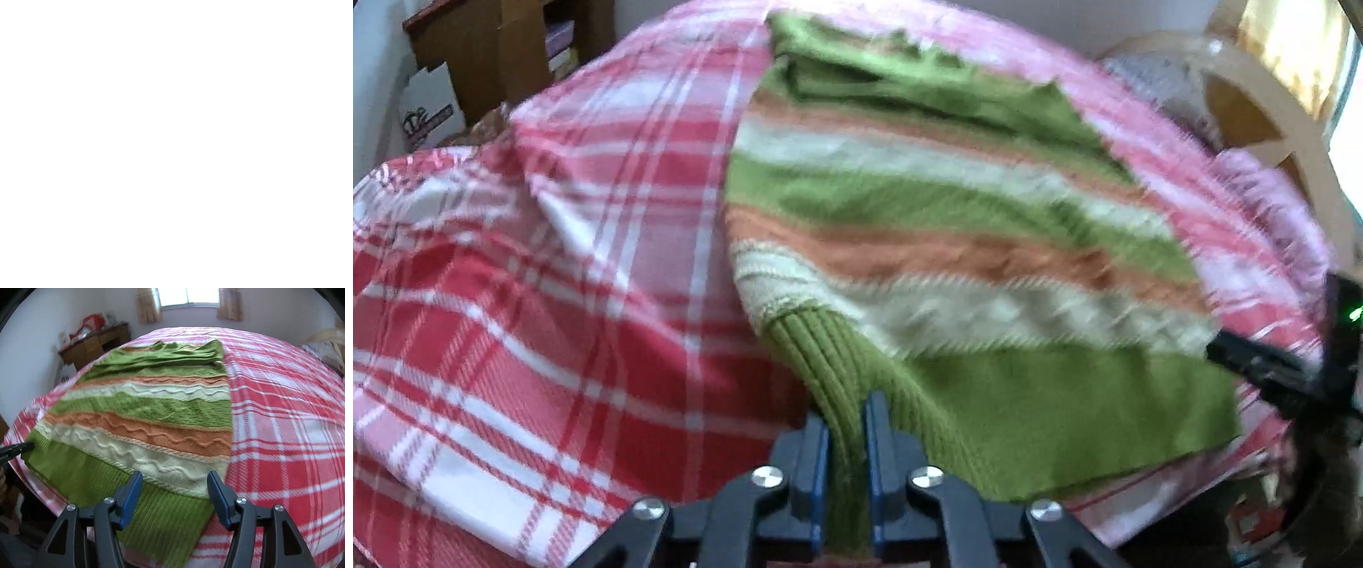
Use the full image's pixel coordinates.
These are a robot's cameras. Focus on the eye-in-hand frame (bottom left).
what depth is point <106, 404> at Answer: Roughly 8.4 inches
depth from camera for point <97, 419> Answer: Roughly 7.5 inches
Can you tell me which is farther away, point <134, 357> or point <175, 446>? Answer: Point <134, 357>
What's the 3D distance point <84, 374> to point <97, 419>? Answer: Roughly 10.6 inches
